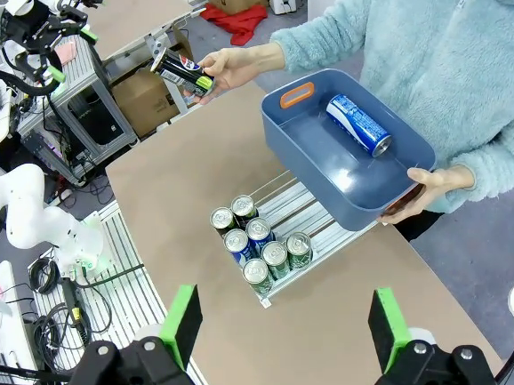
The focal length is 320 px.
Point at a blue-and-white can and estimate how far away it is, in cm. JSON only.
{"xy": [352, 119], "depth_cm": 56.7}
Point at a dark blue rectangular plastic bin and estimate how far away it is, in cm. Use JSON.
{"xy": [354, 184], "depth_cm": 57.1}
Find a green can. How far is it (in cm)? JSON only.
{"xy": [255, 272], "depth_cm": 62.6}
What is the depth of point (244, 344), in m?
0.695
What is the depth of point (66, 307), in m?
0.879
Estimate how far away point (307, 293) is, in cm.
73.5
